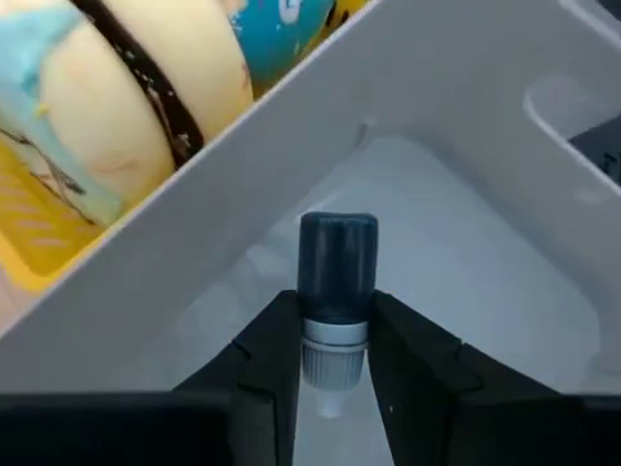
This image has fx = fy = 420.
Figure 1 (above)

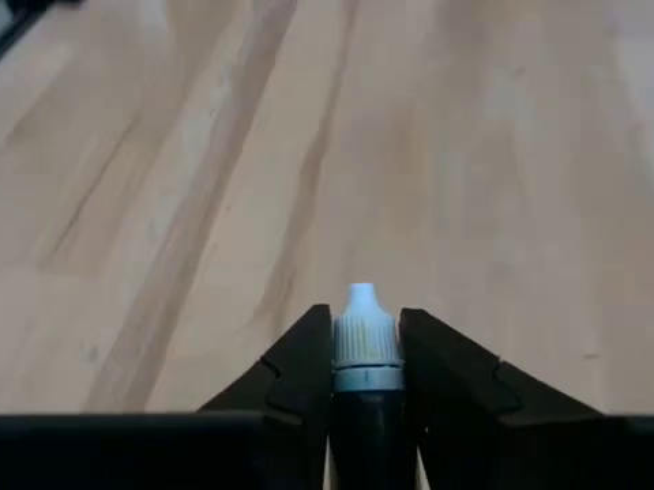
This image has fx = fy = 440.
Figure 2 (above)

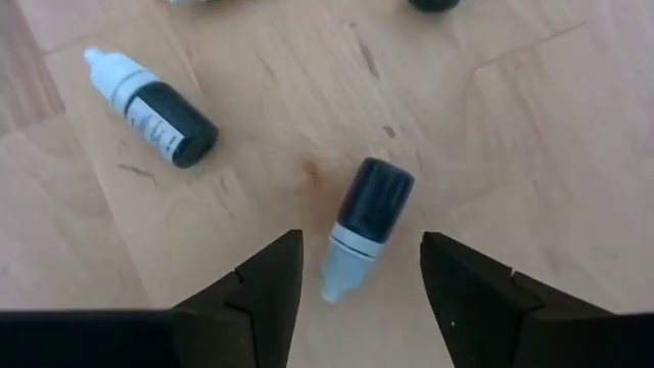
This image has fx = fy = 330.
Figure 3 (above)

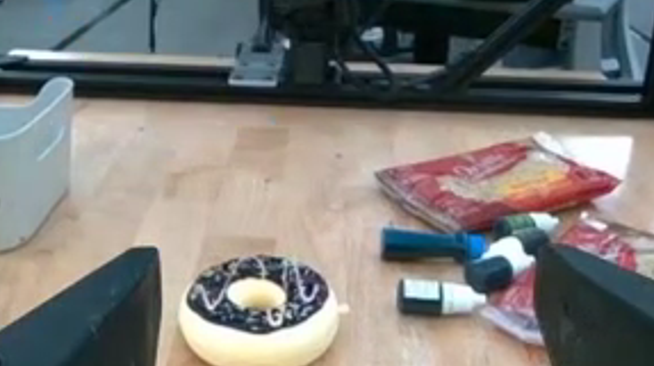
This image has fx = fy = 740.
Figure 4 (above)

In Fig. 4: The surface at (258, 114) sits 29 inches from the camera.
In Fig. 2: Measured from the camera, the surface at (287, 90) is 11 inches away.
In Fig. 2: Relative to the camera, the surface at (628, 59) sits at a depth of 12 inches.
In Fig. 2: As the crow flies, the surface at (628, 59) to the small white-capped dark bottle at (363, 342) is 13 inches.
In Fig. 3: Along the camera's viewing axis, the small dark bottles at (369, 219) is 4 inches out.
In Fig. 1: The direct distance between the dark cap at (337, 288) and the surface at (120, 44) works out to 3 inches.
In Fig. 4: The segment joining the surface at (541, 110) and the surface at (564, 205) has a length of 9 inches.
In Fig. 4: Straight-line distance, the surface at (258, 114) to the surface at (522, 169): 11 inches.
